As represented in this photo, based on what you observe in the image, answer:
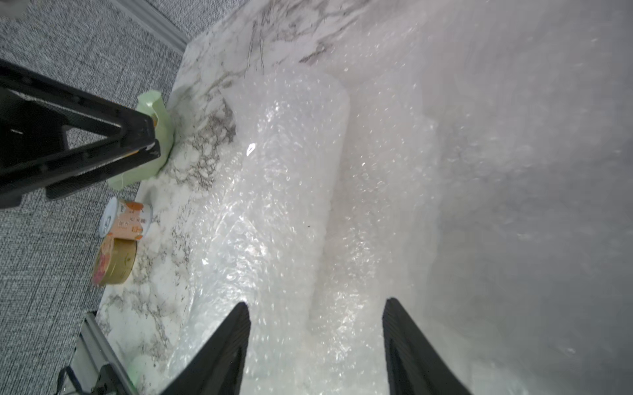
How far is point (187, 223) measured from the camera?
389 mm

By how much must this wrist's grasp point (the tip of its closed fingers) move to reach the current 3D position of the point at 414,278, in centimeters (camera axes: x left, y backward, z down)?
(-7.9, -7.1, 1.0)

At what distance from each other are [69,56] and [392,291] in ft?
2.49

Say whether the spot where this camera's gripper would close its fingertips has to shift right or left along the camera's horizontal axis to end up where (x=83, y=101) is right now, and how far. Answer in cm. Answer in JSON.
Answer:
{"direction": "left", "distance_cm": 11.8}

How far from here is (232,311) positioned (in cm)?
8.6

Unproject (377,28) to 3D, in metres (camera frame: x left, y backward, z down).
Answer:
(-0.082, -0.261, -0.180)

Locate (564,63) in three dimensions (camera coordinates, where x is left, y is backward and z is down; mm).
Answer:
(-175, -151, -81)

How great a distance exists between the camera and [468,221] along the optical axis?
157mm

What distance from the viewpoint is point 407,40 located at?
230mm

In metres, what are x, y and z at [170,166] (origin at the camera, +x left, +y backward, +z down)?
(0.307, -0.497, -0.052)

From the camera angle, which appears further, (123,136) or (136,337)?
(136,337)

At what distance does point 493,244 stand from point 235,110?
0.40 meters

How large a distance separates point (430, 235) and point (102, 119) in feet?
0.73

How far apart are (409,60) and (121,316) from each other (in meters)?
0.62

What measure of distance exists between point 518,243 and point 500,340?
5.6 centimetres

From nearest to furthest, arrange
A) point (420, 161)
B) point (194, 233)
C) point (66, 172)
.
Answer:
point (66, 172) → point (420, 161) → point (194, 233)

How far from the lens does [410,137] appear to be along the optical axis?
0.20m

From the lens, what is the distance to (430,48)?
0.21 m

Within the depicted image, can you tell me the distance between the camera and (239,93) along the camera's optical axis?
1.354 feet

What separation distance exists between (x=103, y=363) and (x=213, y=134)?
0.45 m

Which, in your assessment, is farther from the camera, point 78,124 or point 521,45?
point 521,45

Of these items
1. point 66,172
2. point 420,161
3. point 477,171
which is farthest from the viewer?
point 420,161

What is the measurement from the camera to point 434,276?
6.29 inches

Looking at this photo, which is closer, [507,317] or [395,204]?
[507,317]

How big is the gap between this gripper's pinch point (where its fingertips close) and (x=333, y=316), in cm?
11.3

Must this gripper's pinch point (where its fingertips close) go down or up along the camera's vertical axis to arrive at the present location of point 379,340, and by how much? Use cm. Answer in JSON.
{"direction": "down", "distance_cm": 5.5}

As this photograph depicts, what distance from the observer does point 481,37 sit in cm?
18.8
